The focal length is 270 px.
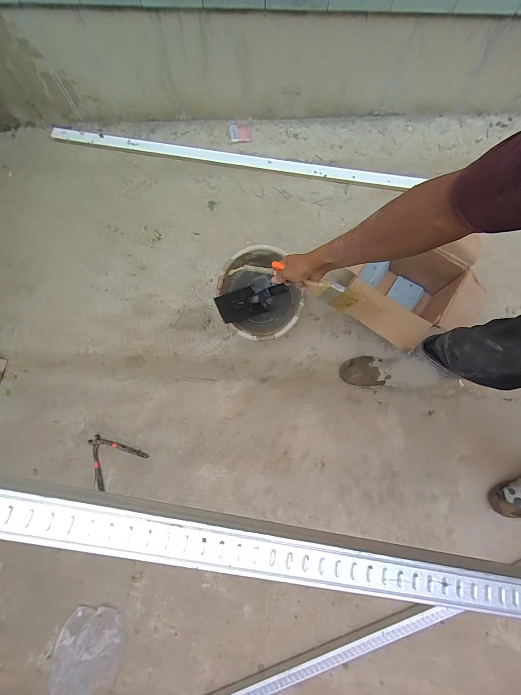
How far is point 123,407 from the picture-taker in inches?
39.20

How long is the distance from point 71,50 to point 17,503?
1.476 metres

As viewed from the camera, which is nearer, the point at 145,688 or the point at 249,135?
the point at 145,688

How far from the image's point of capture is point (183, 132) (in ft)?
3.966

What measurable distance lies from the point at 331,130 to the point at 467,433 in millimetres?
1343

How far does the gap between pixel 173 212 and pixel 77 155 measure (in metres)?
0.514

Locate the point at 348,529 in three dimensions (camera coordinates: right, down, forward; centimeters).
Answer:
(27.7, 57.4, 86.1)

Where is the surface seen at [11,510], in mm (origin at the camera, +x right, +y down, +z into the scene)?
(-199, 130, 218)

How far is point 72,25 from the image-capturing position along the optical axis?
89.9 cm

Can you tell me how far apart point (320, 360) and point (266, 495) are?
19.73 inches

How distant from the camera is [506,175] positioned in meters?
0.273

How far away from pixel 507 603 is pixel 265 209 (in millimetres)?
1218

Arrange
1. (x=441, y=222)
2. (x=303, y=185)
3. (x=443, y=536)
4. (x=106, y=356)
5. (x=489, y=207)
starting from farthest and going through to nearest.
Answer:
(x=303, y=185)
(x=106, y=356)
(x=443, y=536)
(x=441, y=222)
(x=489, y=207)

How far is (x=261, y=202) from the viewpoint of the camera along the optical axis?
114.4cm

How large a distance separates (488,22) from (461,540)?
1.654 metres

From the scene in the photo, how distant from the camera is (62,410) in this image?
999 mm

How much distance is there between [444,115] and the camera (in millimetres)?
1193

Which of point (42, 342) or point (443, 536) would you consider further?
point (42, 342)

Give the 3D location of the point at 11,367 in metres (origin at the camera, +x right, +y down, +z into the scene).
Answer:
(-0.951, 0.078, 1.043)

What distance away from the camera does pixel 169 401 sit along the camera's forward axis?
99.8 centimetres

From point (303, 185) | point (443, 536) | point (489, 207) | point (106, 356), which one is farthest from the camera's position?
point (303, 185)

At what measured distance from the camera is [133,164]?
46.54 inches

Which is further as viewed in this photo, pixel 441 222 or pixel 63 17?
pixel 63 17
